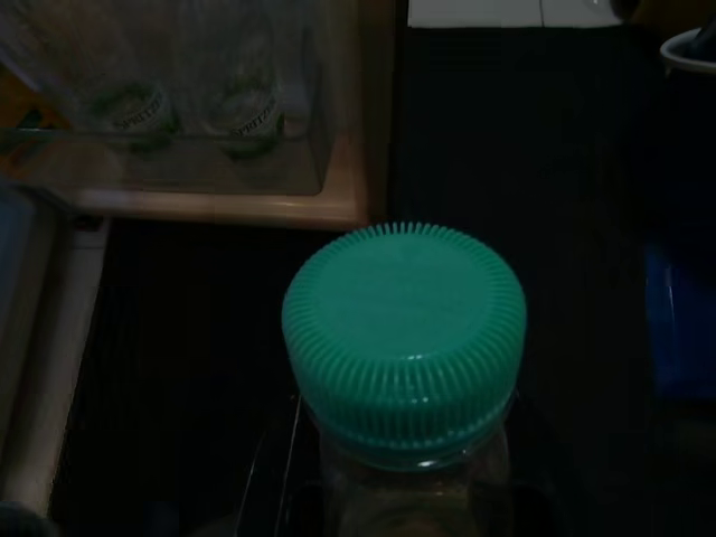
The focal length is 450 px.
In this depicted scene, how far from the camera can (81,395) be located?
17.61 inches

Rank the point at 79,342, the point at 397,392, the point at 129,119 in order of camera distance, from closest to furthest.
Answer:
the point at 397,392
the point at 129,119
the point at 79,342

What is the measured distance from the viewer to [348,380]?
2.38 inches

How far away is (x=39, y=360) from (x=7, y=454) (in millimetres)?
89

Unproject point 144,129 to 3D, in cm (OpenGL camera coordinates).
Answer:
(-14.3, 8.9, -30.0)

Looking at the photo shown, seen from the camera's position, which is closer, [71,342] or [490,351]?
[490,351]

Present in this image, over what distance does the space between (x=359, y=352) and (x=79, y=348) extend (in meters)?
0.50

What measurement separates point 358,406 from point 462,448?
16 mm

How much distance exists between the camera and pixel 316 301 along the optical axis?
6.8cm

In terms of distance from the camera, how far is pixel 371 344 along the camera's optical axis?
60 mm

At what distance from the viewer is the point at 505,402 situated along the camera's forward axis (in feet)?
0.22

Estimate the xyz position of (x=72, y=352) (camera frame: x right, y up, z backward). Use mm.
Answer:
(-297, -93, -465)

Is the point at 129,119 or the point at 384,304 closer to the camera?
the point at 384,304

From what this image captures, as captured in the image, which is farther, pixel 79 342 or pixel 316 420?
pixel 79 342

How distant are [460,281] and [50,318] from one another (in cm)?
53.3

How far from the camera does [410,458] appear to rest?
0.06 metres

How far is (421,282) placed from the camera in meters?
0.07

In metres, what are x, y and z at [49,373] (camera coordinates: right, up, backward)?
(-0.316, -0.113, -0.459)

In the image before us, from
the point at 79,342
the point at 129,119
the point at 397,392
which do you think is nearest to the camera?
the point at 397,392

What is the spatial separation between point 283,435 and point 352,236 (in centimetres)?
3.5

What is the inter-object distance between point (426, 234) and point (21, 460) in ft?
1.73

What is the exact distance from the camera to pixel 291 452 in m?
0.07

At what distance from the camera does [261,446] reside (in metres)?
0.07
